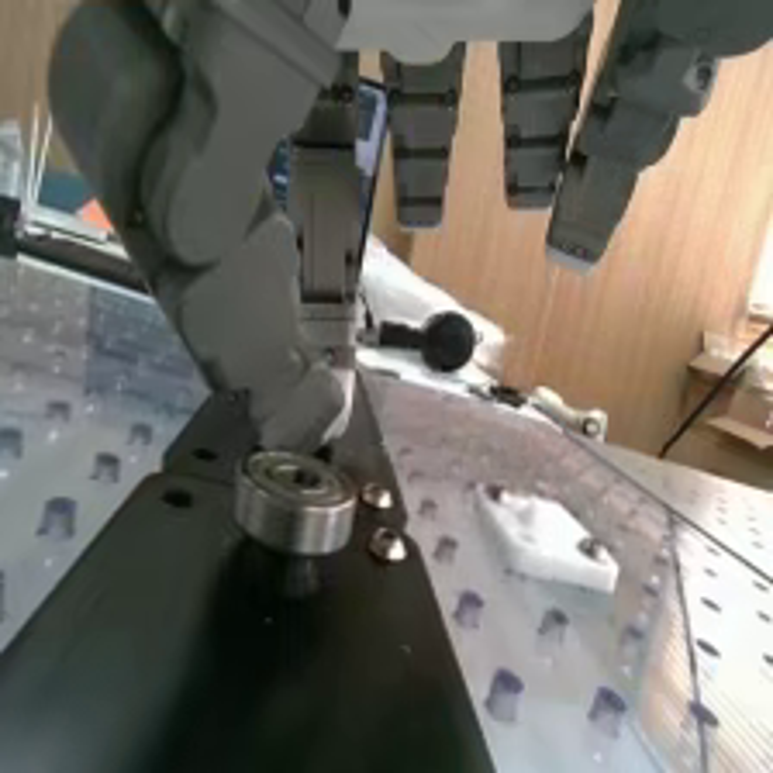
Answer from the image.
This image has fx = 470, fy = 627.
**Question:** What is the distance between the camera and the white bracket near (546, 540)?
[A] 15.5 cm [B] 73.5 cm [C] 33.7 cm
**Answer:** [A] 15.5 cm

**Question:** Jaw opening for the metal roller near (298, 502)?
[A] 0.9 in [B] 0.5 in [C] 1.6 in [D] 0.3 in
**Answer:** [A] 0.9 in

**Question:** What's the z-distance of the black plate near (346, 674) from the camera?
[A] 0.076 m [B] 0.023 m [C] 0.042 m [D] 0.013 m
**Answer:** [A] 0.076 m

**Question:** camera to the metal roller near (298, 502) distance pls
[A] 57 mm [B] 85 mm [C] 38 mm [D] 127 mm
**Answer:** [B] 85 mm

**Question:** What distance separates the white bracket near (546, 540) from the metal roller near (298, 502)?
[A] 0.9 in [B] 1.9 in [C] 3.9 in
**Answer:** [C] 3.9 in

